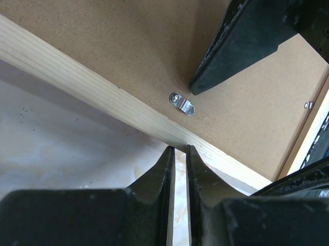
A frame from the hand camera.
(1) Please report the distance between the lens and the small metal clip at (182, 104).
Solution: Approximately 148 millimetres.
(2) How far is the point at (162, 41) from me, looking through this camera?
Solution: Its depth is about 130 millimetres.
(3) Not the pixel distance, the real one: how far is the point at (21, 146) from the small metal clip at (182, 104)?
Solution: I'd say 93 millimetres.
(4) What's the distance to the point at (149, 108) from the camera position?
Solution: Close to 126 millimetres.
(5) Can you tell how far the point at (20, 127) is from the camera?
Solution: The depth is 112 millimetres.
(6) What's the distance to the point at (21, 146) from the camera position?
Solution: The point at (21, 146) sits about 115 millimetres away.
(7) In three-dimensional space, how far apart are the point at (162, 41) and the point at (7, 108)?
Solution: approx 85 millimetres
